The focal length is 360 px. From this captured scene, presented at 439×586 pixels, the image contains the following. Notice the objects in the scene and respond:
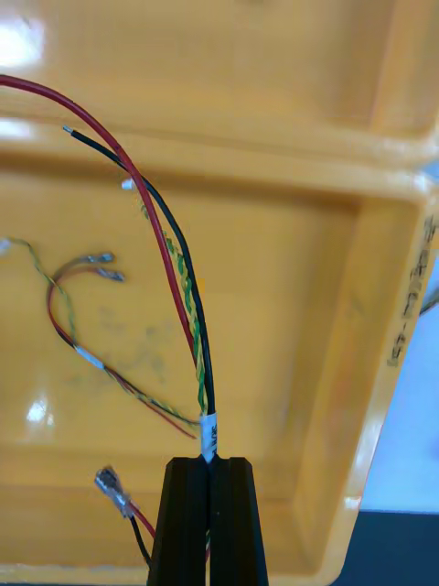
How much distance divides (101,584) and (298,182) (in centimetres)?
30.2

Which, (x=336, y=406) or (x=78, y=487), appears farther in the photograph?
(x=78, y=487)

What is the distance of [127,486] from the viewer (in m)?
0.31

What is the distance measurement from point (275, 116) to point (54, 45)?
0.14m

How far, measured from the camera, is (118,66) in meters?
0.22

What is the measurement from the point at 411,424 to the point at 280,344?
0.15 metres

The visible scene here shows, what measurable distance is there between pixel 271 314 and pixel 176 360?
3.15 inches

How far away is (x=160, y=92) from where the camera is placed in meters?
0.22

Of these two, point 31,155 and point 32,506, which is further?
point 32,506

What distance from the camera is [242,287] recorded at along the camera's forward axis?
265 mm

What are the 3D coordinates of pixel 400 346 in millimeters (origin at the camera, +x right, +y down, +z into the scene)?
(111, 32, 212)

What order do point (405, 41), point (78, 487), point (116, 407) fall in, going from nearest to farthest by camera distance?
point (405, 41), point (116, 407), point (78, 487)

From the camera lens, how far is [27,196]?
237 mm

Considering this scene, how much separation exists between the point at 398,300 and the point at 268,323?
0.10m

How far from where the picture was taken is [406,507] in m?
0.34

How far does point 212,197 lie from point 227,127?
0.07 m

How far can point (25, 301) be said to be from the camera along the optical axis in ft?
0.85

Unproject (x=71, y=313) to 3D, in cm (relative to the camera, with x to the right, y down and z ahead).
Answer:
(-10.2, 1.5, 26.2)

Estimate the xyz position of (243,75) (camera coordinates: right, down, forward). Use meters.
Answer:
(0.020, -0.136, 0.224)

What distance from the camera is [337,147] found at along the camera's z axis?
17.9 cm

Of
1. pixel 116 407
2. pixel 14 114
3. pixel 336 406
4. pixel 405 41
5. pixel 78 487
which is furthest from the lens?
pixel 78 487

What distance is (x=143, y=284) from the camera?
25.9 cm

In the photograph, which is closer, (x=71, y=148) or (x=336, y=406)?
(x=71, y=148)
